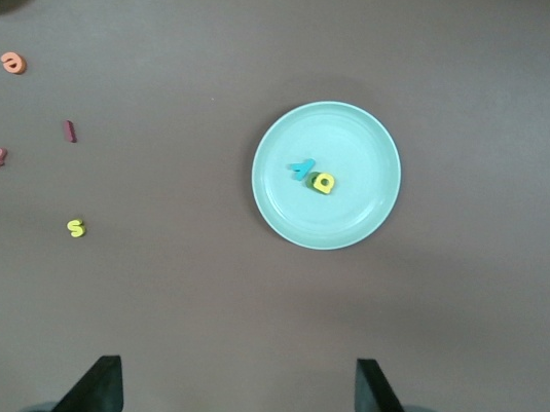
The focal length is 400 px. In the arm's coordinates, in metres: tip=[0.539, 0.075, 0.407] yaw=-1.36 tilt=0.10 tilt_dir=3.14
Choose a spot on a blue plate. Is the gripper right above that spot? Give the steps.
Blue plate: at (335, 134)
Where the gripper would land: (264, 205)
Error right in the picture ≈ 0.097 m
Error up in the picture ≈ 0.095 m
Picture right, in the arm's axes = (cos(yaw), sin(yaw)) = (cos(-1.36), sin(-1.36)) = (0.209, -0.978)
Picture up, in the arm's axes = (-sin(yaw), cos(yaw)) = (0.978, 0.209)
Move = error right · picture right + error up · picture up = 0.097 · (0.209, -0.978) + 0.095 · (0.978, 0.209) = (0.113, -0.075) m
Goal = tip + move = (0.539, 0.075) + (0.113, -0.075) = (0.652, 0.000) m
Distance to move = √(0.113² + (-0.075)²) = 0.136 m
Lined up (within 0.02 m)? 0.136 ≥ 0.02, so no
